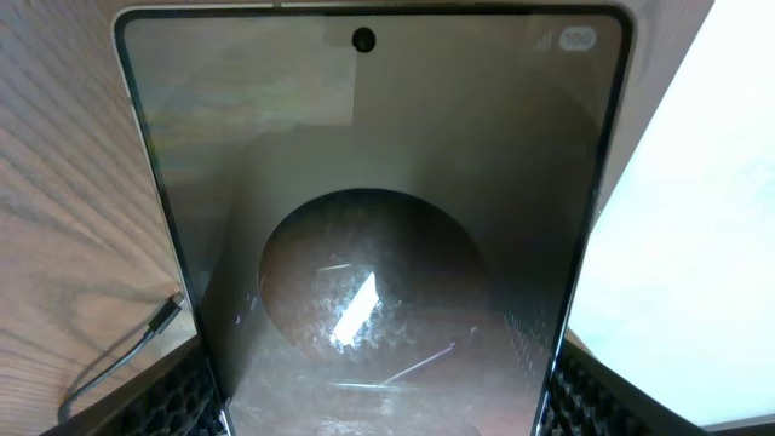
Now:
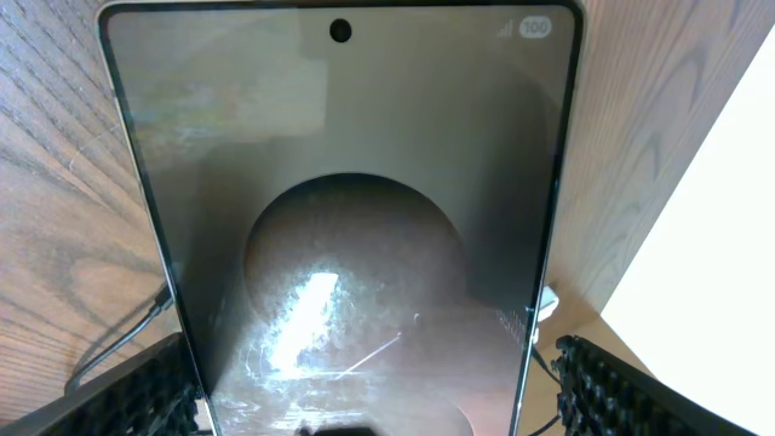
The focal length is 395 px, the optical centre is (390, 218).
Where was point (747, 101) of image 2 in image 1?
[667, 125]
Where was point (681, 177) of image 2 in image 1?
[618, 187]
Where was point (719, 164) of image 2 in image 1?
[648, 177]
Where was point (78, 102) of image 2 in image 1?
[92, 168]
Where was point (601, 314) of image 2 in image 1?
hidden
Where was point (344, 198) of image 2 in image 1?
moved
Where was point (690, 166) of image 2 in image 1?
[625, 178]
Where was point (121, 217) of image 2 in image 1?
[122, 257]
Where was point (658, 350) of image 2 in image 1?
[604, 339]
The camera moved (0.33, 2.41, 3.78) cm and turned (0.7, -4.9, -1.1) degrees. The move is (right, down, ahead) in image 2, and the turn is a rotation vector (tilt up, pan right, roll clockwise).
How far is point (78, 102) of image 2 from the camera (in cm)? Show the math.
In image 1: (92, 168)
Lens distortion: small
Without the rotation = (92, 168) rotated by (-0.7, 4.9, 1.1) degrees = (143, 171)
Parallax in y = 171 - 102 = 69 px
Pixels from centre = 171 - 218 = -47 px
Depth = (focal length * move down - pixels from centre * move ahead) / parallax = (395 * 2.41 - (-47) * 3.78) / 69 = (951.95 - (-177.66)) / 69 = 1129.61 / 69 = 16.4 cm
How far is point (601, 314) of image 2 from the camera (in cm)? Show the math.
In image 1: hidden, so can't triangulate
Depth ~ 98.9 cm
